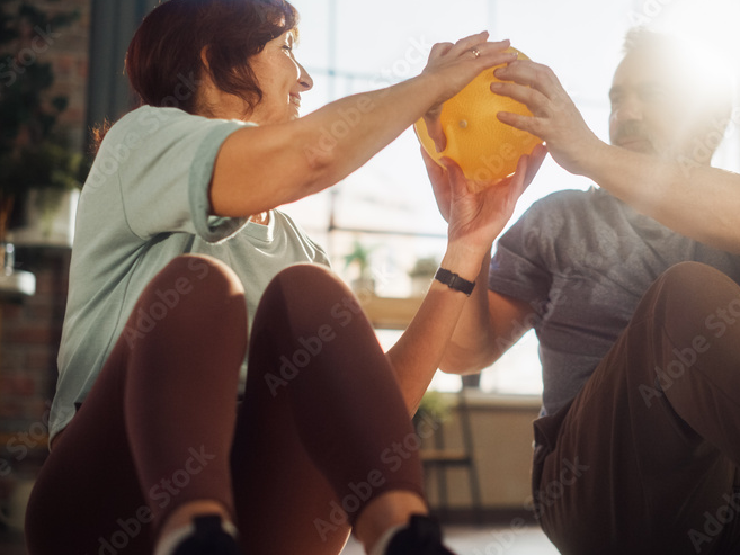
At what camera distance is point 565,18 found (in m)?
4.06

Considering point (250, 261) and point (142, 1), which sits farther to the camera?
point (142, 1)

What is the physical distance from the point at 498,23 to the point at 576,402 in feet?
9.97

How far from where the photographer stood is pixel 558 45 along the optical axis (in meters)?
4.02

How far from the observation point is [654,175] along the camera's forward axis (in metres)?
1.19

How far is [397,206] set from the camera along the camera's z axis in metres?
4.01

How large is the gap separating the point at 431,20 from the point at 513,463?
6.53 ft

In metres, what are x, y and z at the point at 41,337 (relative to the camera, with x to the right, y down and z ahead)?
(-1.19, 0.22, 3.39)

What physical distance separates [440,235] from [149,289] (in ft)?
10.9

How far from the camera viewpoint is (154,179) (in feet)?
3.07

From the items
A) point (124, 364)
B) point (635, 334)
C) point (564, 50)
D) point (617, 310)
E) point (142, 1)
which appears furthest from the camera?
point (564, 50)

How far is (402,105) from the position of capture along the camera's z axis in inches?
37.8

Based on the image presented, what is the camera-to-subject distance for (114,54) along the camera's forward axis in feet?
11.0

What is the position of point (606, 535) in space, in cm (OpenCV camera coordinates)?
(32, 35, 122)

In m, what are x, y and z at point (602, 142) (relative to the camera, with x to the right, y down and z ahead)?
(0.31, -0.18, 1.19)

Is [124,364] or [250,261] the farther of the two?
[250,261]

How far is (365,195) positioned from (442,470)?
1.24 meters

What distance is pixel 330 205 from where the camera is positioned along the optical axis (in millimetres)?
3921

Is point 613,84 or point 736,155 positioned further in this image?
point 736,155

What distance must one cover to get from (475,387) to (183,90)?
3124 millimetres

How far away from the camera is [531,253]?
5.02 feet

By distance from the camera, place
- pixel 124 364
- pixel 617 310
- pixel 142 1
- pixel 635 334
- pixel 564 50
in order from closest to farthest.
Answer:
pixel 124 364
pixel 635 334
pixel 617 310
pixel 142 1
pixel 564 50

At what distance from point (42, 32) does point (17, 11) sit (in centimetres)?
12
